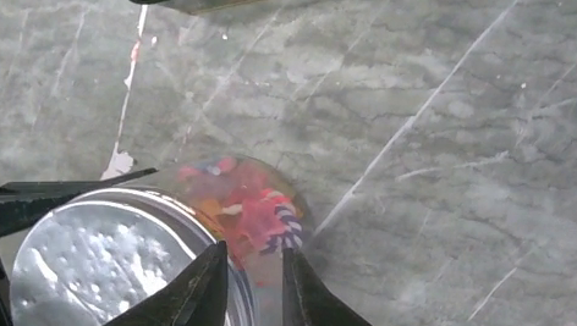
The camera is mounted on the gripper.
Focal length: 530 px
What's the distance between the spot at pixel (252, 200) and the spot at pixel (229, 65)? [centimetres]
The 3D distance between the spot at pixel (252, 200) and the spot at pixel (229, 65) comes to 6.7cm.
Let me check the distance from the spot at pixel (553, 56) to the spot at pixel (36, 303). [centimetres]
Taking depth into account, the spot at pixel (553, 56) and the spot at pixel (36, 303) are 21.1cm apart.
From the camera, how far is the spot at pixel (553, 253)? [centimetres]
The photo places the spot at pixel (553, 253) at a depth of 22.4cm.
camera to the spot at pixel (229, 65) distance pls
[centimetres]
The spot at pixel (229, 65) sits 24.8cm from the camera.
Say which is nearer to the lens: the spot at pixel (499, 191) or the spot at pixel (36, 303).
Between the spot at pixel (36, 303) and the spot at pixel (499, 191), the nearer to the camera turns out to be the spot at pixel (36, 303).
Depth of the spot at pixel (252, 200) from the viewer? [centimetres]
The spot at pixel (252, 200) lies at roughly 22.6cm from the camera.
